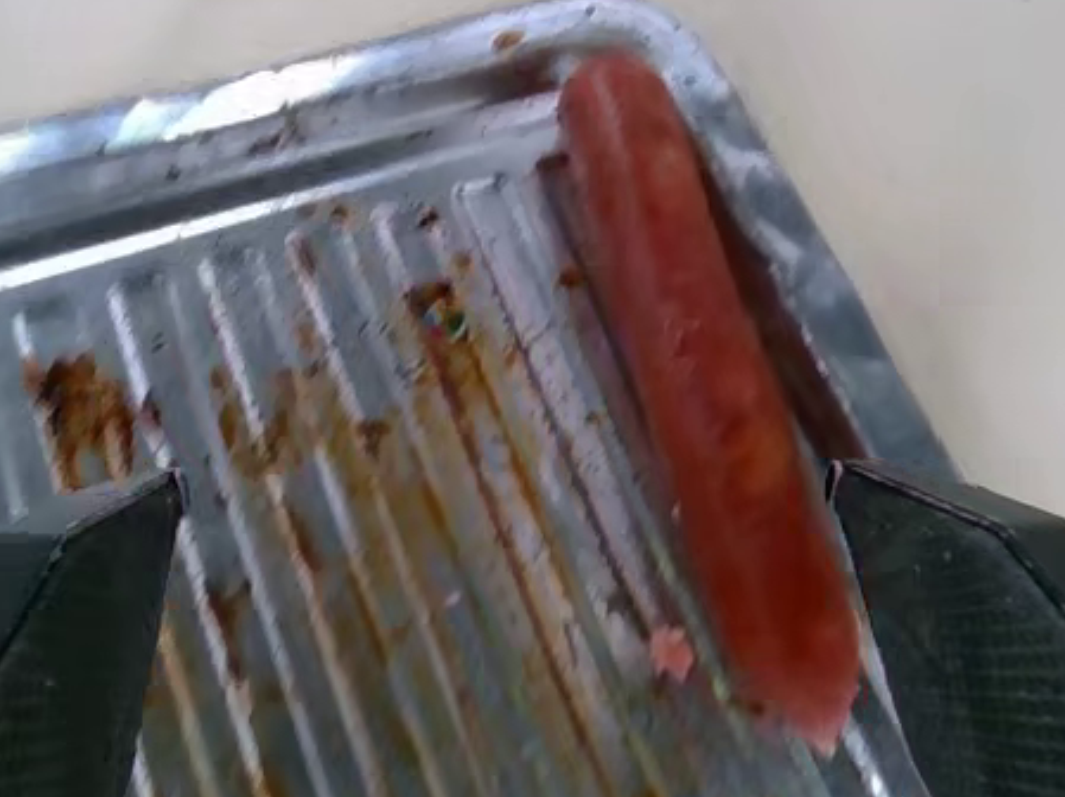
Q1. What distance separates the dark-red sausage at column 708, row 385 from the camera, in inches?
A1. 5.2 inches

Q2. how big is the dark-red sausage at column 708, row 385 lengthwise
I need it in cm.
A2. 11.4 centimeters

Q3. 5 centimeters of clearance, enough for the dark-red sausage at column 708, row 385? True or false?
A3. True

